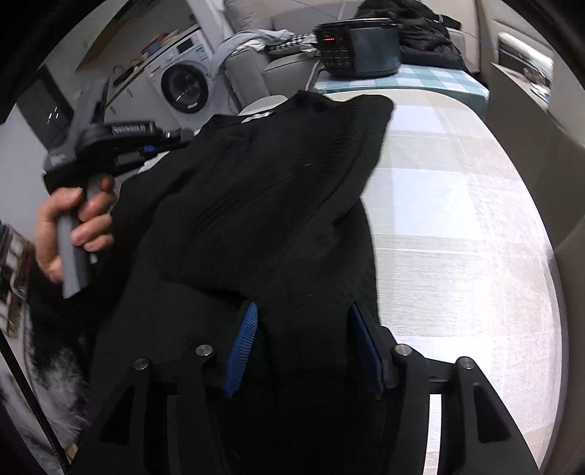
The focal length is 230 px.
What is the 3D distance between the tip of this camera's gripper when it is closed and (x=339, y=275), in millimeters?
33

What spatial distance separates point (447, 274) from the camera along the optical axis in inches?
5.33

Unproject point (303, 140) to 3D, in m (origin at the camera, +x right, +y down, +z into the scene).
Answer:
(0.003, -0.121, 0.228)

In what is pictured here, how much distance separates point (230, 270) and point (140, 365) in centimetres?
11.0

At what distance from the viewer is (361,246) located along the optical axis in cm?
15.1

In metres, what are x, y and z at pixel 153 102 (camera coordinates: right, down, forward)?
(-1.544, -1.547, 1.600)

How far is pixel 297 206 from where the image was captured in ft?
0.59

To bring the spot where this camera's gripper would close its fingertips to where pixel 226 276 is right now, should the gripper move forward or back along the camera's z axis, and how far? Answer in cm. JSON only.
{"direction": "forward", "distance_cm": 3.7}

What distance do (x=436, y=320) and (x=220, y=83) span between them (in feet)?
6.81

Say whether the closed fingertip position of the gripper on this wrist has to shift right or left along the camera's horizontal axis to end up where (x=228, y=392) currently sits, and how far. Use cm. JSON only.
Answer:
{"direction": "left", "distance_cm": 2.5}

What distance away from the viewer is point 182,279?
0.18 m

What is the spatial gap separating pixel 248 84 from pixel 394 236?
63.65 inches

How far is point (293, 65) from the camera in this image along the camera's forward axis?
1.07 metres

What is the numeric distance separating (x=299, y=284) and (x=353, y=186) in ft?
0.31

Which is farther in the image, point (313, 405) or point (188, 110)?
point (188, 110)

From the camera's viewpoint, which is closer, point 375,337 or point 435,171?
point 375,337

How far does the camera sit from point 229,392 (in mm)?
62

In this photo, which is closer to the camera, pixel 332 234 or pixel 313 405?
pixel 313 405

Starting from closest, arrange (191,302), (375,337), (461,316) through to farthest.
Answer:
1. (375,337)
2. (461,316)
3. (191,302)

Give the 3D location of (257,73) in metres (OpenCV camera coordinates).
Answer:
(-0.289, -1.179, 1.147)

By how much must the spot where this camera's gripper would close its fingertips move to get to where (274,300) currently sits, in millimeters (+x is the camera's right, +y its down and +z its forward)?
(-18, -4, 13)

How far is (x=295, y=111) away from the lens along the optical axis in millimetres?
289

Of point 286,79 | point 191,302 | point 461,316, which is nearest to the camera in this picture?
point 461,316

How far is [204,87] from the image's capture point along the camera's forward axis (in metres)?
1.39

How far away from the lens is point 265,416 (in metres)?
0.11

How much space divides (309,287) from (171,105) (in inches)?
91.34

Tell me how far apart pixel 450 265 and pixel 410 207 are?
5.9cm
